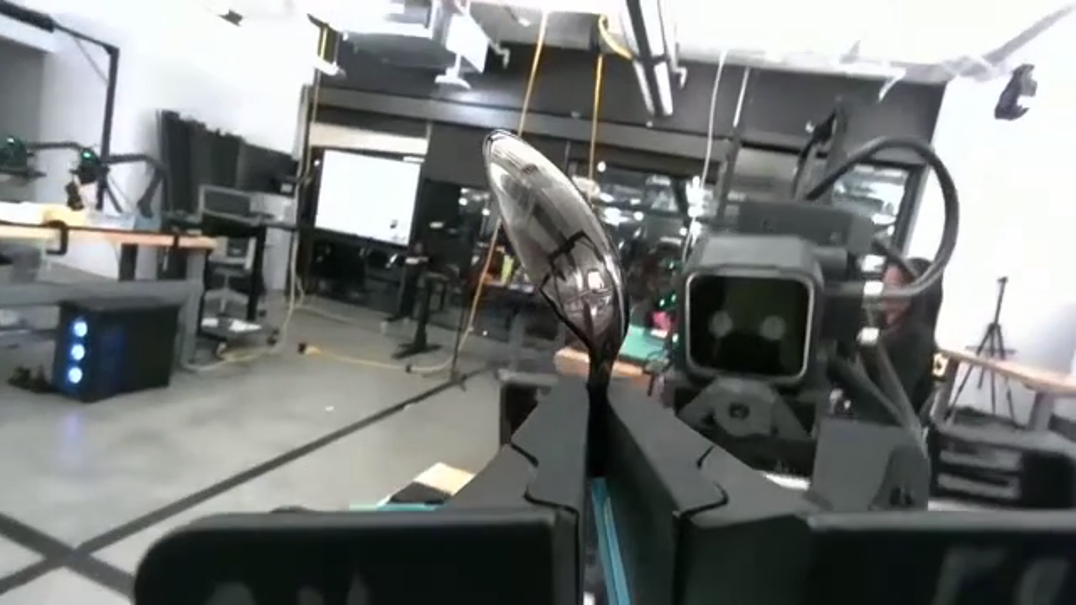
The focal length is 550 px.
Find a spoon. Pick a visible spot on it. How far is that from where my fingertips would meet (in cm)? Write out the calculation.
Where the fingertips would meet: pixel (594, 403), depth ≈ 11.0 cm
Spoon: pixel (562, 244), depth ≈ 10.4 cm
Forward = object depth - fingertip depth = 10.4 - 11.0 = -0.6 cm
Right of the fingertips ≈ -0.7 cm
Down from the fingertips ≈ -3.1 cm
Distance = √(forward² + right² + down²) = √((-0.6)² + (-0.7)² + (-3.1)²) = 3.2 cm
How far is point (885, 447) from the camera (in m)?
0.16
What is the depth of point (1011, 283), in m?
3.99
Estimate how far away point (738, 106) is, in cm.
443.6
